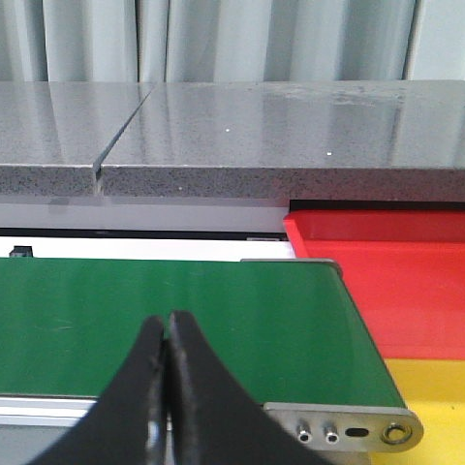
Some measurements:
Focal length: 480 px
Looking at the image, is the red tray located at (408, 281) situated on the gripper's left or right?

right

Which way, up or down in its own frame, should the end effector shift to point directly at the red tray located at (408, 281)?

down

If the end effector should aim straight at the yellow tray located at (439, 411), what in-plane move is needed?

right by 18.8 centimeters, then down by 17.0 centimeters

